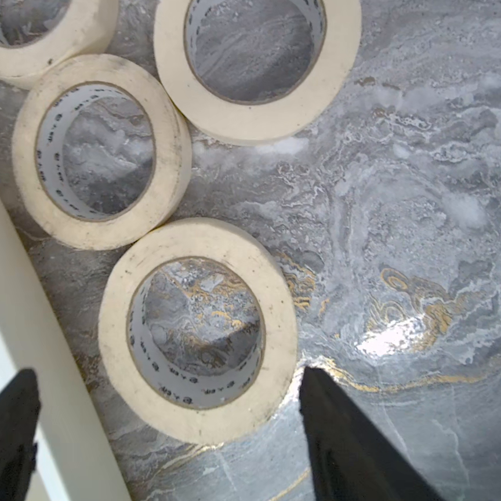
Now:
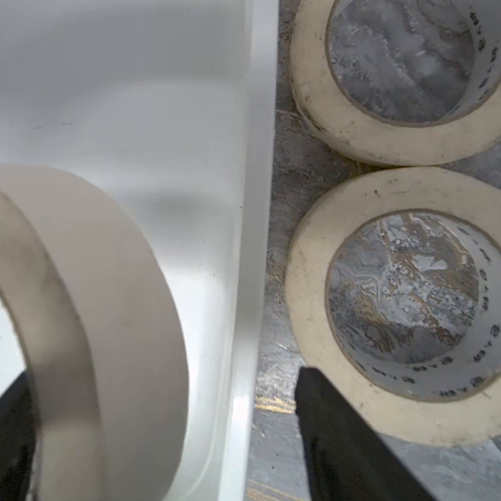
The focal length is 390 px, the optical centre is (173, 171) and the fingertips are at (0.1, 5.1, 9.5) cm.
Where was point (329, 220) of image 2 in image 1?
[110, 310]
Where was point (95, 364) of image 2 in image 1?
out of view
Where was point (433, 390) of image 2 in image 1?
[240, 385]
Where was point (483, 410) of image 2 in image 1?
[269, 380]
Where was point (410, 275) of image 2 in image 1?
[206, 298]
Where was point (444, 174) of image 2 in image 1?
[159, 233]
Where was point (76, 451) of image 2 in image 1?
out of view
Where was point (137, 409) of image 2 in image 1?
out of view
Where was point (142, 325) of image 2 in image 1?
out of view
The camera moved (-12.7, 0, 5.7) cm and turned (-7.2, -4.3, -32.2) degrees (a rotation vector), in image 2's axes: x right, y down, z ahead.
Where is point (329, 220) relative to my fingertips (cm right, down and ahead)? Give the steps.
Match in image 1: (110, 310)
Lens distortion: small
With the camera's turn undone = (110, 310) rotated by (7.2, 4.3, 32.2) degrees = (91, 214)
Parallax in x = 91 - 329 = -238 px
Pixels from centre = 91 - 173 = -82 px
Depth = (focal length * move right - pixels from centre * move ahead) / parallax = (390 * (-12.7) - (-82) * 5.7) / (-238) = (-4953 - (-467.4)) / (-238) = -4485.6 / (-238) = 18.8 cm
Right of the camera ≈ 7.5 cm
Down from the camera ≈ 2.2 cm
From the fingertips = (right, down, depth) - fingertips = (7.5, 2.2, 18.8) - (0.1, 5.1, 9.5) = (7.4, -2.9, 9.3) cm
Would closing now pinch that exact spot? no
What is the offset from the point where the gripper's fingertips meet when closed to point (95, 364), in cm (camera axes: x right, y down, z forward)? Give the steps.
Match in image 1: out of view, so can't triangulate
Depth ≈ 7.5 cm
Right of the camera ≈ -1.5 cm
Down from the camera ≈ 3.5 cm
From the fingertips = (right, down, depth) - fingertips = (-1.5, 3.5, 7.5) - (0.1, 5.1, 9.5) = (-1.6, -1.6, -2.0) cm
Would closing now pinch that exact spot? no
